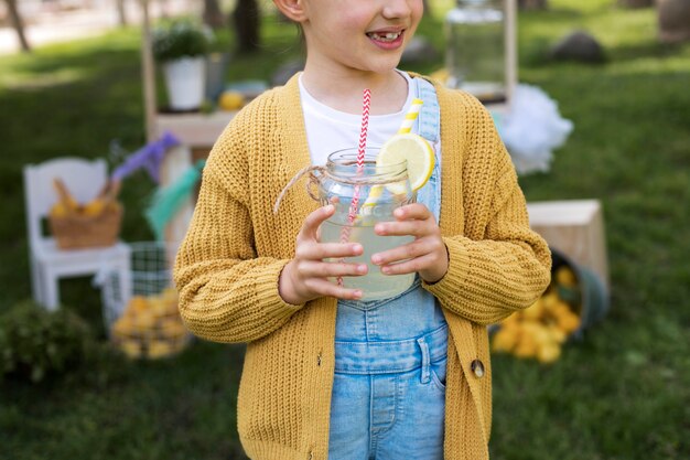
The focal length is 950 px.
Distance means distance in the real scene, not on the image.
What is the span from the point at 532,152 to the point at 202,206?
2.64 m

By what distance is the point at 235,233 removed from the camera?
1.70m

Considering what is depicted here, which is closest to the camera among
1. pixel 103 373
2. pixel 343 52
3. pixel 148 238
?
pixel 343 52

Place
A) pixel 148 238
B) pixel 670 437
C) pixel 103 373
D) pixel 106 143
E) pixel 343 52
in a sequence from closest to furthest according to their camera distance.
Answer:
pixel 343 52 → pixel 670 437 → pixel 103 373 → pixel 148 238 → pixel 106 143

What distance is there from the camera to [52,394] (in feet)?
12.7

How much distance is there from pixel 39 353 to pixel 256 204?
2.49 m

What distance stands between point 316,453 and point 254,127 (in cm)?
58

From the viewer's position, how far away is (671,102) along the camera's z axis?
7.65 m

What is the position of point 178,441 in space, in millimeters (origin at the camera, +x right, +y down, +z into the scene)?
(-607, 770, 3455)

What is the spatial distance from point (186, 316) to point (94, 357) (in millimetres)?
2451

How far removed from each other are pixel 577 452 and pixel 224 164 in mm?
2061

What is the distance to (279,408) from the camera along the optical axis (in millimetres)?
1720

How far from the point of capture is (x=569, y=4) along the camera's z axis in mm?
15320

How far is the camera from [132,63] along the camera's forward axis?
13133mm

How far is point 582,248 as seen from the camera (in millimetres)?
4254

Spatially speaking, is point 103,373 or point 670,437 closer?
point 670,437

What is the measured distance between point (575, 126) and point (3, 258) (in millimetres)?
4348

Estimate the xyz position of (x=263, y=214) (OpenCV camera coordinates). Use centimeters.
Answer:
(-14, -3, 168)

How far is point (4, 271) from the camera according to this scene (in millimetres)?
5246

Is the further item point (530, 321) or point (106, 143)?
point (106, 143)

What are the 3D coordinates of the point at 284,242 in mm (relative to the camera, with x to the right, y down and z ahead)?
(-107, 22, 1686)

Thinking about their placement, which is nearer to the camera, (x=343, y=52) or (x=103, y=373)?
(x=343, y=52)

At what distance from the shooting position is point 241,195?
1673mm
